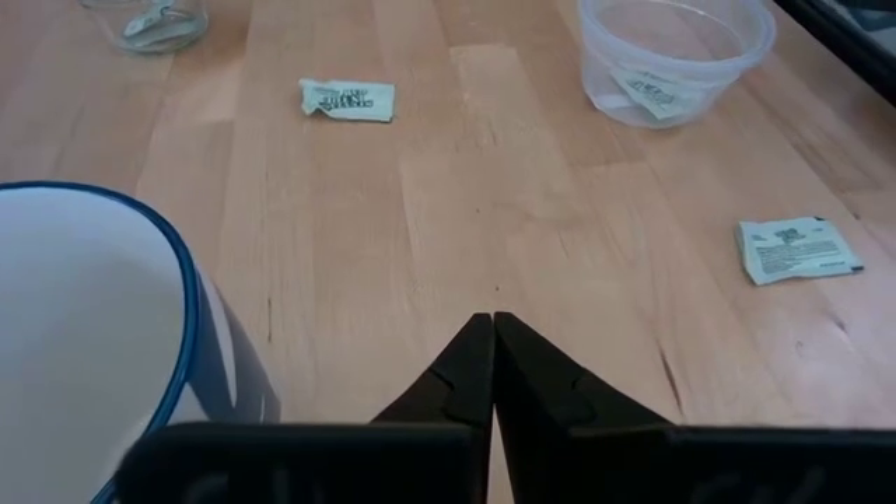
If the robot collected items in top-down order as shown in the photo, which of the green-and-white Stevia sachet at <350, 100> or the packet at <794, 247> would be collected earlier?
the green-and-white Stevia sachet

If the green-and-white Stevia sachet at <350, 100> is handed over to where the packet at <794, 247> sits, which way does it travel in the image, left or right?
right

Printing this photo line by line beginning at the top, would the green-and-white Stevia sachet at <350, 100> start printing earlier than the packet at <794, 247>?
yes

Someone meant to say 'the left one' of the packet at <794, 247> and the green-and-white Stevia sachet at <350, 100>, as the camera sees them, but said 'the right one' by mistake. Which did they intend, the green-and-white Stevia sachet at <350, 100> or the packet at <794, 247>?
the green-and-white Stevia sachet

